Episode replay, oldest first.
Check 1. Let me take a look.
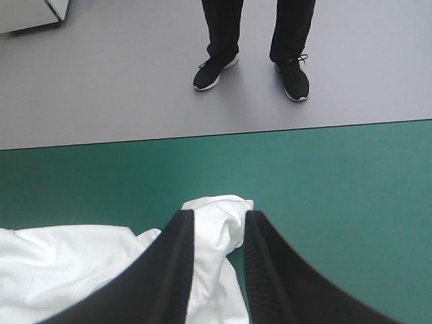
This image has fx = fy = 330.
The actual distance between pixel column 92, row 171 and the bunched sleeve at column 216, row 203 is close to 22 cm.
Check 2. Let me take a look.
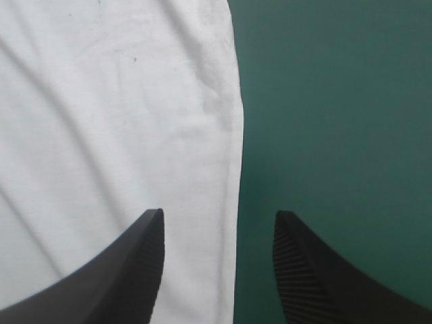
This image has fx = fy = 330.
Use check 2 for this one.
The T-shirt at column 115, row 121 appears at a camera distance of 26 cm.
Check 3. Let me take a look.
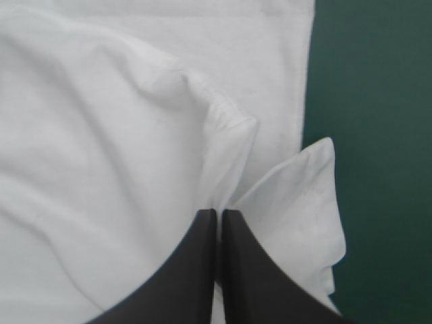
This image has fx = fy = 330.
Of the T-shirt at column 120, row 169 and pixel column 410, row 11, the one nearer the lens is pixel column 410, row 11.
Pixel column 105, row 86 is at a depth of 21 cm.
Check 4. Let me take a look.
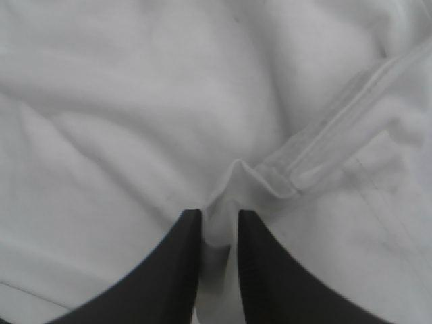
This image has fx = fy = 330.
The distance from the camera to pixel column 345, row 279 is 14 cm.
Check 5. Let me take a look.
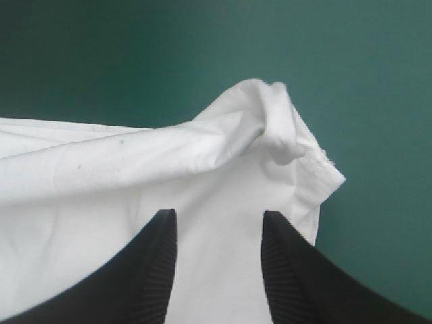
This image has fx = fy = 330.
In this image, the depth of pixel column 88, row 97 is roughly 24 cm.
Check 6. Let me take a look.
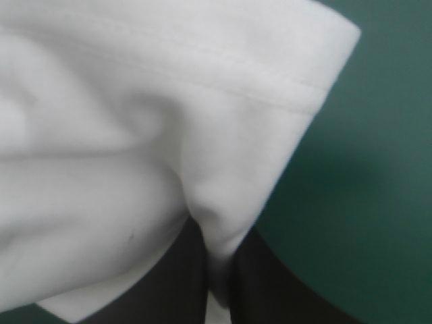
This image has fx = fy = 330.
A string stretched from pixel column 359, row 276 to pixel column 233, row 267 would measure 7 cm.
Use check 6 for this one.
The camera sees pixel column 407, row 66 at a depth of 11 cm.
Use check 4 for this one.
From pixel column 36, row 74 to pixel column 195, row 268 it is 15 cm.
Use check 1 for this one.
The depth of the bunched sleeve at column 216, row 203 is 38 cm.
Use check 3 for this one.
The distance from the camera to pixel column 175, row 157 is 21 cm.
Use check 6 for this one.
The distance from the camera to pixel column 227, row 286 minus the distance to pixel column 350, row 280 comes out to -3 cm.
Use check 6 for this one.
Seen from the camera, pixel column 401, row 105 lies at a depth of 12 cm.
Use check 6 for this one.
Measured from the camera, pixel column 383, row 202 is 13 cm away.
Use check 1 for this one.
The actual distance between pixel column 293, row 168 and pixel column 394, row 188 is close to 12 cm.
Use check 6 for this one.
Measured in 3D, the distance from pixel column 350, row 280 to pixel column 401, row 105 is 7 cm.
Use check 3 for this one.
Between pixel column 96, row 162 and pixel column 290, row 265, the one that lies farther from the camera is pixel column 96, row 162.
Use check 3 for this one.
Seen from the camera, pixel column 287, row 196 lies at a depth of 19 cm.
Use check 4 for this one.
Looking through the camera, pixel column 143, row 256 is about 19 cm away.
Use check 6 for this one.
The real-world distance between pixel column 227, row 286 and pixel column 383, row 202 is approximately 7 cm.
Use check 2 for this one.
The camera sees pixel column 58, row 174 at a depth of 26 cm.
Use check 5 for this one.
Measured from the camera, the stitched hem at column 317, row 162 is 21 cm away.
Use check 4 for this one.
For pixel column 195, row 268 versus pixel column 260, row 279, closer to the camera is pixel column 260, row 279.
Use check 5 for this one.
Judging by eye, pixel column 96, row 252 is 23 cm from the camera.
